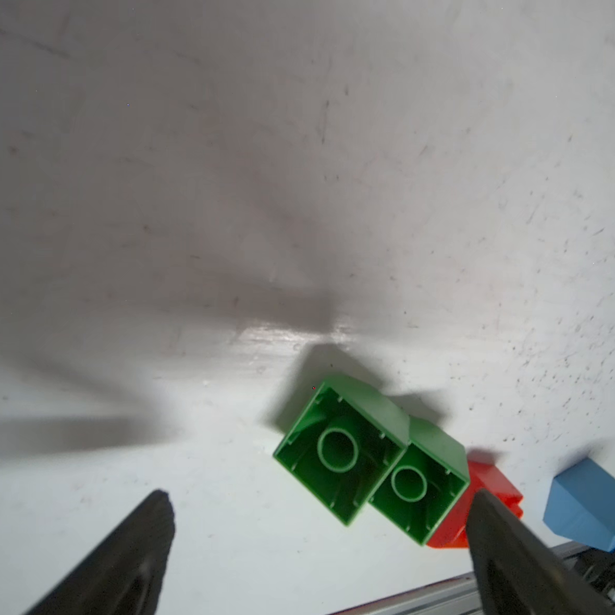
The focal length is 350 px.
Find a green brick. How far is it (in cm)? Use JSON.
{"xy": [415, 498], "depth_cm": 13.3}
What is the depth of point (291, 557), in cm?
16.0
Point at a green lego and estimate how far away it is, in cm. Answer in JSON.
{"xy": [342, 448], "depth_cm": 11.7}
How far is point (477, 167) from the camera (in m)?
0.11
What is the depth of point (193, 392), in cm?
10.7
